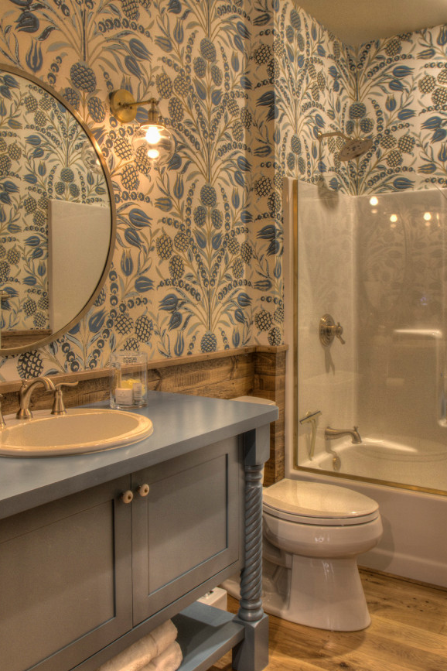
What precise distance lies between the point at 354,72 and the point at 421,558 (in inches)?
104

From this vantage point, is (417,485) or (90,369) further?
(417,485)

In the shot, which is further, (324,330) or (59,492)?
(324,330)

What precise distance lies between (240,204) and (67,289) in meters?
1.11

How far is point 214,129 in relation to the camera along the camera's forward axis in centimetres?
252

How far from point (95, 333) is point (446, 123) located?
2290 mm

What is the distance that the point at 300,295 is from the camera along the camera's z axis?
2.77 m

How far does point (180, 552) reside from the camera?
5.13 feet

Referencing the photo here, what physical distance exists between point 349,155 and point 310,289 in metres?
0.73

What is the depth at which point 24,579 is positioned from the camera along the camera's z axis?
1.16 m

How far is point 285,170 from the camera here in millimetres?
2760

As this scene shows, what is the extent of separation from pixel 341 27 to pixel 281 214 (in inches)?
47.8

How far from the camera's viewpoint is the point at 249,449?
1801mm

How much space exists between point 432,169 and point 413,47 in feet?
2.22

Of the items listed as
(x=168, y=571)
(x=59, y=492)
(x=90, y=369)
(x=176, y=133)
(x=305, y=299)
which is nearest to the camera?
(x=59, y=492)

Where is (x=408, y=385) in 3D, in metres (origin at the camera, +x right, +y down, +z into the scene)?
(0.83, 0.22, 2.63)

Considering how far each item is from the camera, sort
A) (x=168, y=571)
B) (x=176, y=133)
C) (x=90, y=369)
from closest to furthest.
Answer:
(x=168, y=571)
(x=90, y=369)
(x=176, y=133)

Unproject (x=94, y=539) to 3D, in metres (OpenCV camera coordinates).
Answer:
(-0.29, 0.45, 1.31)

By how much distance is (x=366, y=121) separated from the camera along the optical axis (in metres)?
3.39

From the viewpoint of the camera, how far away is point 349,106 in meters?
3.42

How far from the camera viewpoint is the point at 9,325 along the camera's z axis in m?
1.69

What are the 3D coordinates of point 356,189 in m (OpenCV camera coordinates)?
(0.78, -0.86, 3.46)

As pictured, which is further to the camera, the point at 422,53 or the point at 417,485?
the point at 422,53
